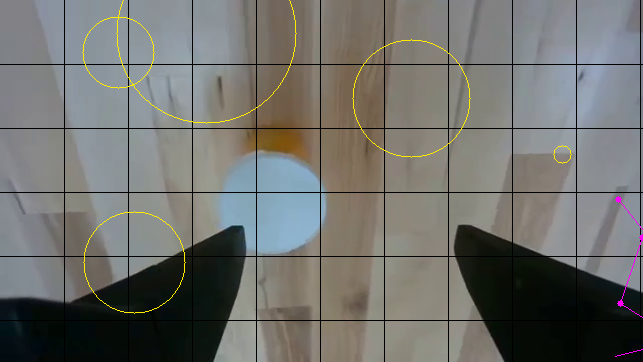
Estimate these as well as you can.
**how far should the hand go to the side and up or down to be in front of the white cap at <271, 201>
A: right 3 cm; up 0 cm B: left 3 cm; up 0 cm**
B

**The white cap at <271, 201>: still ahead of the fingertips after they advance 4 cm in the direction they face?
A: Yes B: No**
B

